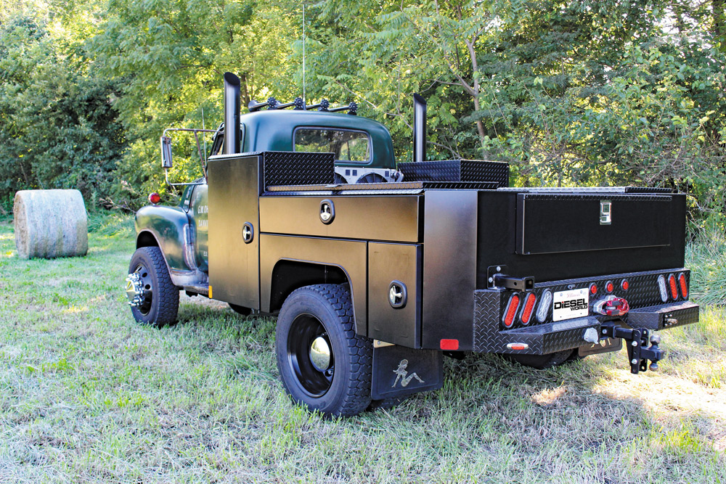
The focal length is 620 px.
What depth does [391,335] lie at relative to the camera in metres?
3.10

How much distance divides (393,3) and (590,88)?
14.4ft

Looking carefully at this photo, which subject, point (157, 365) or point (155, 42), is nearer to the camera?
point (157, 365)

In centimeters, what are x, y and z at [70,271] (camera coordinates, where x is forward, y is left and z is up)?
(921, 435, -44)

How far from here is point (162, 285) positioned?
5.54 m

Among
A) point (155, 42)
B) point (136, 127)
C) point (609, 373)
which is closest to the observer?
point (609, 373)

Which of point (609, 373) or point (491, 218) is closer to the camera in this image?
point (491, 218)

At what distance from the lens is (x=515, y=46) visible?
10.8 m

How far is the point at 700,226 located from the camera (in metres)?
7.96

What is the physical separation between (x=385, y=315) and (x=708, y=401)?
7.66 ft

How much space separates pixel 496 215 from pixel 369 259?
2.30 feet

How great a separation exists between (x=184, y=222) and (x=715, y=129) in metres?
7.45

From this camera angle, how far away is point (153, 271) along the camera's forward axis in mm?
5602

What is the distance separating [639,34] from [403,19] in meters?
3.94

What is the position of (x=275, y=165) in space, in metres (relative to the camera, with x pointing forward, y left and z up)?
(4.14, 0.58, 0.51)

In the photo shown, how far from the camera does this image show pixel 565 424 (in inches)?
141

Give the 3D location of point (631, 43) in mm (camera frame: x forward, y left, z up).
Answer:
(8008, -3470, 2564)

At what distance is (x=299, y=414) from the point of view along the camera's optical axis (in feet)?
11.6

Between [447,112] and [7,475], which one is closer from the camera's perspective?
[7,475]

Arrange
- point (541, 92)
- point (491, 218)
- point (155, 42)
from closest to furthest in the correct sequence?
1. point (491, 218)
2. point (541, 92)
3. point (155, 42)

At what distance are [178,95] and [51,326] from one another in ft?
34.2

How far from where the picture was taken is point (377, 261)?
3152 mm

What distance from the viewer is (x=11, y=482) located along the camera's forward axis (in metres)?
2.87
